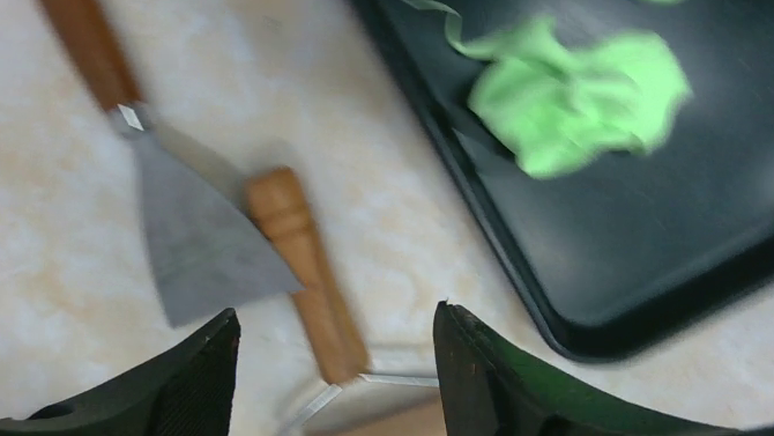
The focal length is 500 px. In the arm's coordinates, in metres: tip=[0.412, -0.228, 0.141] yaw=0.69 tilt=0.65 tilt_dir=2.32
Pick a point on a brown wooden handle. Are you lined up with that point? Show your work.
Brown wooden handle: pixel (276, 198)
Going straight down, the gripper lands at: (356, 239)
Gap right in the picture ≈ -0.037 m
Gap up in the picture ≈ 0.026 m
Picture right, in the arm's axes = (cos(yaw), sin(yaw)) = (cos(0.69), sin(0.69)) = (0.771, 0.637)
Picture up, in the arm's axes = (-sin(yaw), cos(yaw)) = (-0.637, 0.771)
Move = gap right × picture right + gap up × picture up = -0.037 × (0.771, 0.637) + 0.026 × (-0.637, 0.771) = (-0.045, -0.004) m
New position = tip + move = (0.412, -0.228) + (-0.045, -0.004) = (0.367, -0.232) m
Length of the move = √((-0.045)² + (-0.004)²) = 0.045 m
Lined up (within 0.02 m)? 0.045 ≥ 0.02, so no
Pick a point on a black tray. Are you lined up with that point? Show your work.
Black tray: pixel (633, 242)
Going straight down, the gripper lands at: (356, 239)
Gap right in the picture ≈ 0.148 m
Gap up in the picture ≈ -0.001 m
Picture right, in the arm's axes = (cos(yaw), sin(yaw)) = (cos(0.69), sin(0.69)) = (0.771, 0.637)
Picture up, in the arm's axes = (-sin(yaw), cos(yaw)) = (-0.637, 0.771)
Move = gap right × picture right + gap up × picture up = 0.148 × (0.771, 0.637) + (-0.001) × (-0.637, 0.771) = (0.115, 0.094) m
New position = tip + move = (0.412, -0.228) + (0.115, 0.094) = (0.527, -0.134) m
Length of the move = √(0.115² + 0.094²) = 0.149 m
Lined up (within 0.02 m)? 0.149 ≥ 0.02, so no
